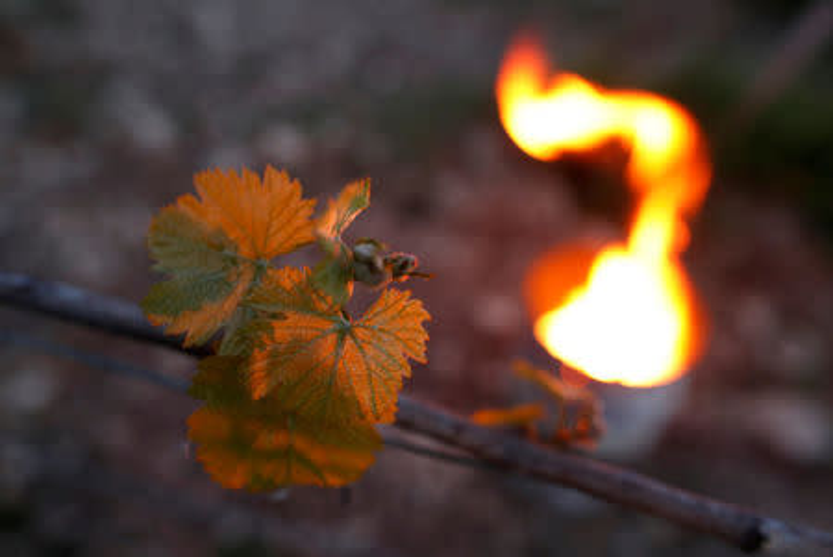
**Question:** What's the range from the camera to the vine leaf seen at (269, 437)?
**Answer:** Approx. 18.2 cm.

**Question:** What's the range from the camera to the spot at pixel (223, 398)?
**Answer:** Approx. 17.6 cm.

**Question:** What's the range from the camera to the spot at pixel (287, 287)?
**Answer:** Approx. 16.9 cm.

